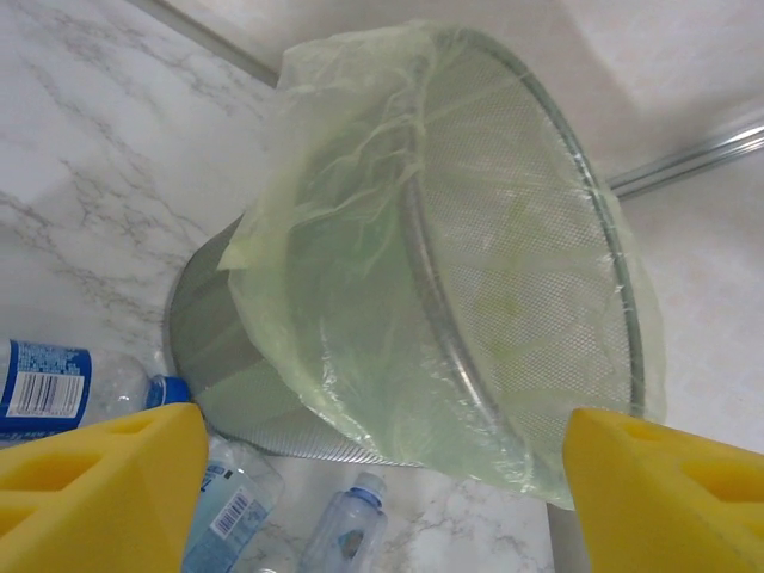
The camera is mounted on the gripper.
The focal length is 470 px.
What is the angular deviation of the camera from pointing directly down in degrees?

50 deg

